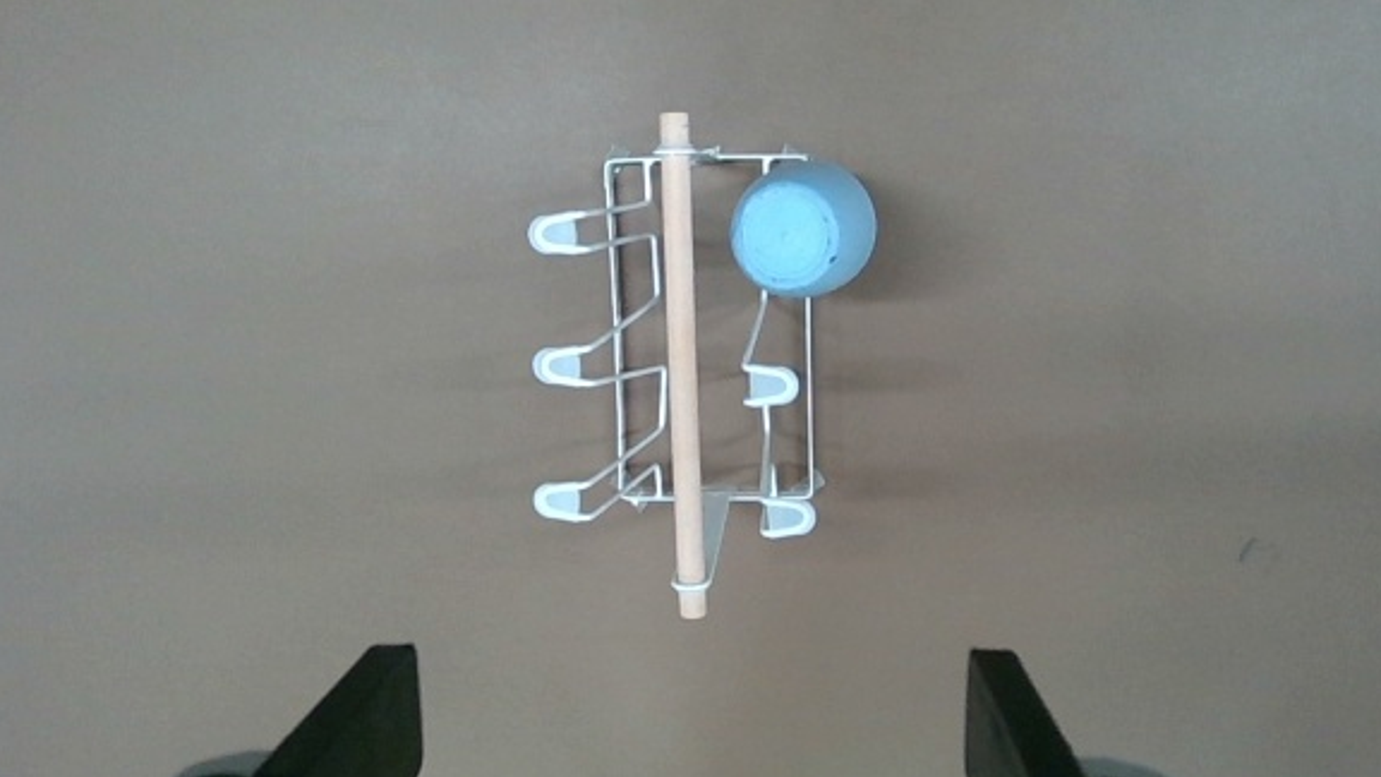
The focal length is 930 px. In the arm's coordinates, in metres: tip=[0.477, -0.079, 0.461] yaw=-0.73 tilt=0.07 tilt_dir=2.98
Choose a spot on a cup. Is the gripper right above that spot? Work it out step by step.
Cup: at (804, 231)
Going straight down, the gripper lands at: (765, 400)
Offset right in the image ~ 0.020 m
Offset up in the image ~ 0.084 m
Image right, in the arm's axes = (cos(yaw), sin(yaw)) = (cos(-0.73), sin(-0.73)) = (0.745, -0.667)
Image up, in the arm's axes = (-sin(yaw), cos(yaw)) = (0.667, 0.745)
Move = offset right * image right + offset up * image up = 0.020 * (0.745, -0.667) + 0.084 * (0.667, 0.745) = (0.071, 0.049) m
Target = tip + move = (0.477, -0.079) + (0.071, 0.049) = (0.548, -0.030) m
Distance to move = sqrt(0.071**2 + 0.049**2) = 0.086 m
Lined up (within 0.02 m)? 0.086 >= 0.02, so no
